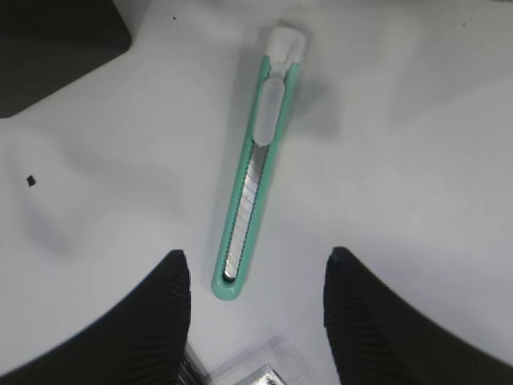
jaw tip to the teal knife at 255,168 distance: 2.5 inches.
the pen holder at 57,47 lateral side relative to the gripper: Left.
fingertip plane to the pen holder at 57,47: 1.6 inches.
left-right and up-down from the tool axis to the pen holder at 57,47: Left: 2.5 inches; up: 2.3 inches.
